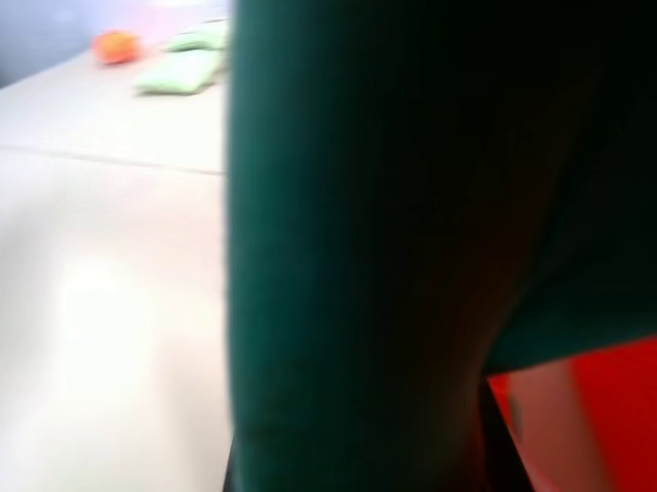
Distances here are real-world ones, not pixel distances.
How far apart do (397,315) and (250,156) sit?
0.143ft

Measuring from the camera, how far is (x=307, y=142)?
0.217ft

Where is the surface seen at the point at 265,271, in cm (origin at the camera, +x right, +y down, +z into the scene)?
(-0.9, 0.4, 6.3)

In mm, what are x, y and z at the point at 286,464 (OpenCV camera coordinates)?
(-6, 36, 66)

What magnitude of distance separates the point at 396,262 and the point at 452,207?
1.0 cm

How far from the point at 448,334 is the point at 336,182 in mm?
28

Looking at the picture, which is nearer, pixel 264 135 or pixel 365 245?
pixel 365 245

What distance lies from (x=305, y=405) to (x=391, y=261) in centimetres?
2.7

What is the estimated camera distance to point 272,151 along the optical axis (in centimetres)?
8.1

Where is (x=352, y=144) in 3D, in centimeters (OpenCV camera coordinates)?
(0.4, -1.3, 5.1)

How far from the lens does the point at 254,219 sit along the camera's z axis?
0.081 m

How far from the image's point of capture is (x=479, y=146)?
51 millimetres

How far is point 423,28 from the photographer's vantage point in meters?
0.045

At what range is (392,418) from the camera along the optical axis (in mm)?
61

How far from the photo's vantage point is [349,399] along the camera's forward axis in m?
0.061

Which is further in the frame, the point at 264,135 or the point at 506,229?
the point at 264,135

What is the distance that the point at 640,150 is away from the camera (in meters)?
0.050

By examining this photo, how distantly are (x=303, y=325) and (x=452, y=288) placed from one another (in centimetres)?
2.2

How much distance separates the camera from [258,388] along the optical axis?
0.064 metres
